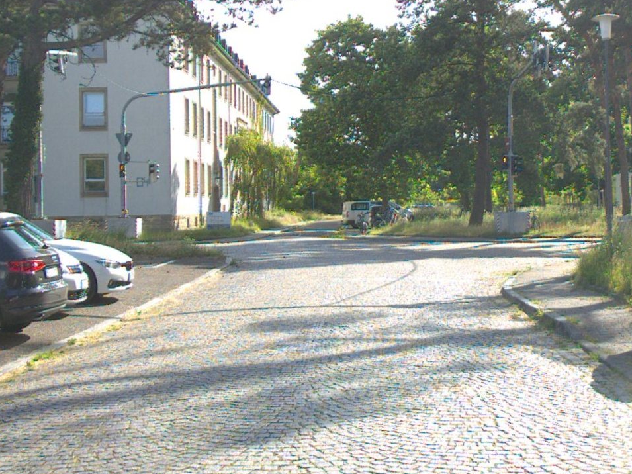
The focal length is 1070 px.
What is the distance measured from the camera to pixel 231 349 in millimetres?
12103

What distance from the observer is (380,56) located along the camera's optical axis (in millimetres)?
67135

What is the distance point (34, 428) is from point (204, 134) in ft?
209

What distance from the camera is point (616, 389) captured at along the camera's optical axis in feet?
30.7

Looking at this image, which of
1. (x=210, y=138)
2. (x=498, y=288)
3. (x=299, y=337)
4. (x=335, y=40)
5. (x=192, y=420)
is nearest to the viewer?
(x=192, y=420)

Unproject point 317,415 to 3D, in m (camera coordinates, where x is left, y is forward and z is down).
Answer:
(-0.02, 8.02, 1.26)

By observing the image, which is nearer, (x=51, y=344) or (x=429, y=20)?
(x=51, y=344)

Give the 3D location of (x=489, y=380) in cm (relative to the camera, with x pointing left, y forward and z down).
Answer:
(-156, 957, 123)

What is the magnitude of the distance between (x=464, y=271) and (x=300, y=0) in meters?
13.0

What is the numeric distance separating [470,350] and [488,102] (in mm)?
40172

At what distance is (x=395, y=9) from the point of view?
53.9 metres

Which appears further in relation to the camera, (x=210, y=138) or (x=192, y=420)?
(x=210, y=138)

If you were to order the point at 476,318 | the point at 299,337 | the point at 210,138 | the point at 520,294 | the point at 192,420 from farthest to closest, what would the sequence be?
1. the point at 210,138
2. the point at 520,294
3. the point at 476,318
4. the point at 299,337
5. the point at 192,420

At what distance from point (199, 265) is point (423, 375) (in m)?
19.1

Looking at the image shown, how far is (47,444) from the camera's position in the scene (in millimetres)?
7389

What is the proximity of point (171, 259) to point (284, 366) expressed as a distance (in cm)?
2022

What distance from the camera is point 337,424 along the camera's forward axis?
7809mm

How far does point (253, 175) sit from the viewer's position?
78.2 meters

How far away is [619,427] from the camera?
758 cm

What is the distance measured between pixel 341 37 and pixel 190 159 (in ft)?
40.8

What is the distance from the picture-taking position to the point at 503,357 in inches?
424

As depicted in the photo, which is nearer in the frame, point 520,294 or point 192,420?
point 192,420

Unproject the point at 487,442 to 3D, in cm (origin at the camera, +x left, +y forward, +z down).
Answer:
(-113, 702, 129)
